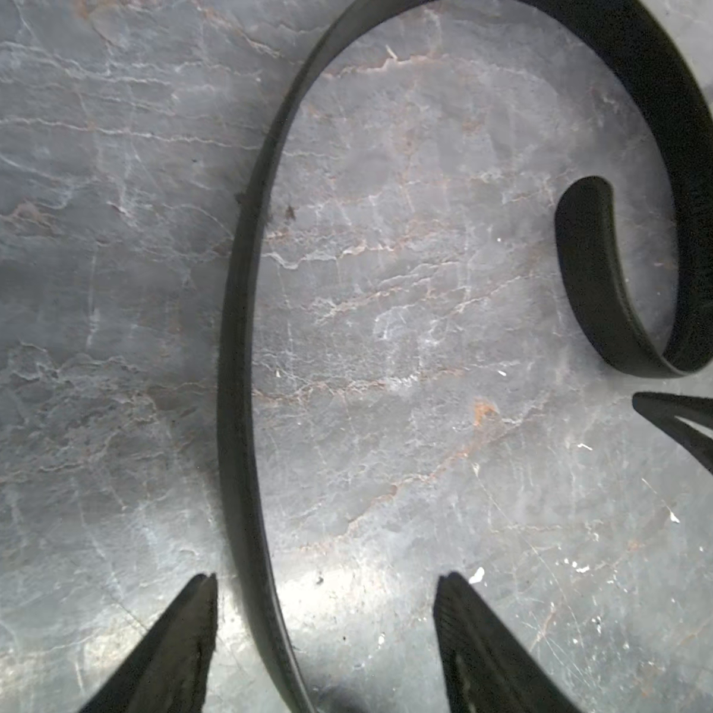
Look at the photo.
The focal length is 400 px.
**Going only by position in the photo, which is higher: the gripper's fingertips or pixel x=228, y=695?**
The gripper's fingertips are higher in the photo.

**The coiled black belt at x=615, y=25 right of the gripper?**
yes

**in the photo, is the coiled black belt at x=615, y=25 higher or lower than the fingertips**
In the photo, the coiled black belt at x=615, y=25 appears higher than the fingertips.

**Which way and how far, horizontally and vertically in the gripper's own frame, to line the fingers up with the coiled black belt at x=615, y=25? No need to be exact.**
Move the gripper 20 cm to the right and 16 cm up.

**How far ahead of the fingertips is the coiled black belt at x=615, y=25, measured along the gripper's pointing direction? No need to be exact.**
Looks like 27 cm.

